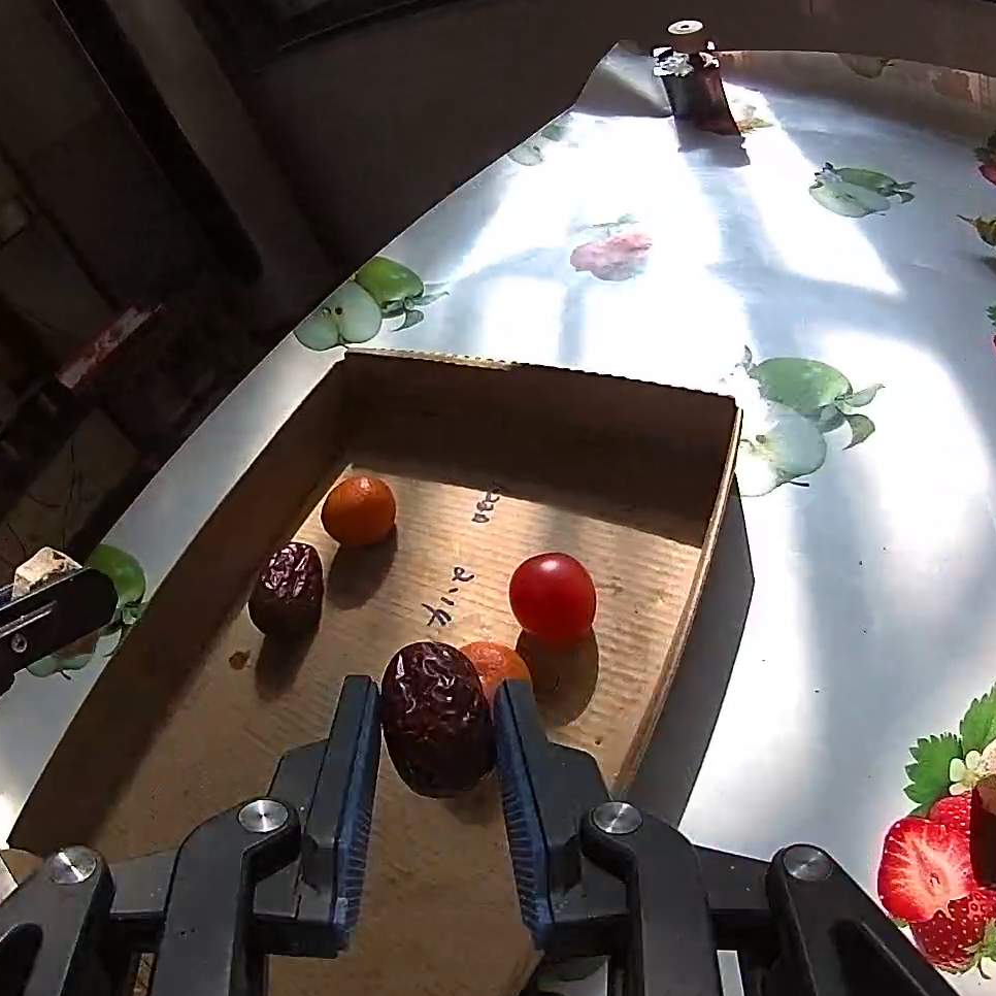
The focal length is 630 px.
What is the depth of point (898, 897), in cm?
12.5
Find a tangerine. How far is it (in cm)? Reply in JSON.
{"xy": [361, 509], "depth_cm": 26.1}
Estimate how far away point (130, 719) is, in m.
0.253
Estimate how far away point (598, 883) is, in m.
0.070
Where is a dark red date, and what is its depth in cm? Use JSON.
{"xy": [435, 714], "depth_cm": 11.3}
